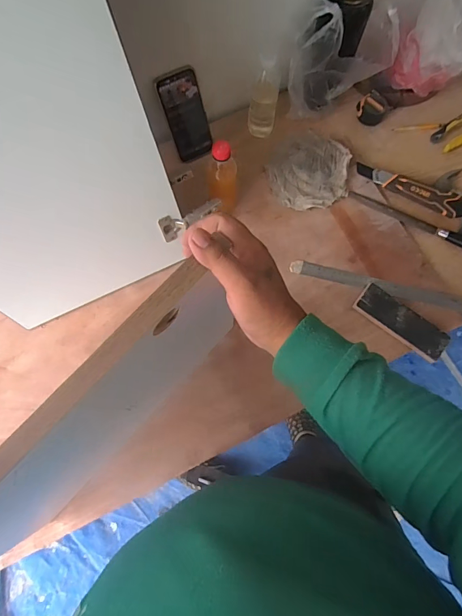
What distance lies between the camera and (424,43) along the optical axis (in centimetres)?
74.2

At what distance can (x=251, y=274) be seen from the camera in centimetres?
30.8

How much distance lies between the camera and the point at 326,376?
311 millimetres

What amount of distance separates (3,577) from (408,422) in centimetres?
140.5

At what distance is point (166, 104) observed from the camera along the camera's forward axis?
2.300 feet

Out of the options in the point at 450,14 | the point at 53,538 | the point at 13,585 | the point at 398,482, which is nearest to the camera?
the point at 398,482

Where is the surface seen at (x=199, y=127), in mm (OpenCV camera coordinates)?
(-63, -360, 755)

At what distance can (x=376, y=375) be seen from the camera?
30.9 centimetres

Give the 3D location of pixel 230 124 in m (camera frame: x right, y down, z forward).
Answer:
(-0.002, -0.406, 0.839)

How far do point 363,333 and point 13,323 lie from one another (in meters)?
0.66

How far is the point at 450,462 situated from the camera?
0.27m

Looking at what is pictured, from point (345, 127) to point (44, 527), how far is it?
950mm

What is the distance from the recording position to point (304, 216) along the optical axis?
761mm

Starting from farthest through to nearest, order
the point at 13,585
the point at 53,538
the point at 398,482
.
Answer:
the point at 13,585
the point at 53,538
the point at 398,482

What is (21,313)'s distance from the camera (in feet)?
2.24

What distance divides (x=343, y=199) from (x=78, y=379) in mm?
647

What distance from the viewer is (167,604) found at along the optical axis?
8.67 inches

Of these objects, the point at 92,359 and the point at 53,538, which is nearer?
the point at 92,359

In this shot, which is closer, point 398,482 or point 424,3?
point 398,482

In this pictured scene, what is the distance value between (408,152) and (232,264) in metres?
0.69

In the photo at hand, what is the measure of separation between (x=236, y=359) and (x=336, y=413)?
36.7 cm

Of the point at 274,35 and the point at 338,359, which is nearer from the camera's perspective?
the point at 338,359

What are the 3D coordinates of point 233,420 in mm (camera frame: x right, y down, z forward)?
(5, 200, 674)
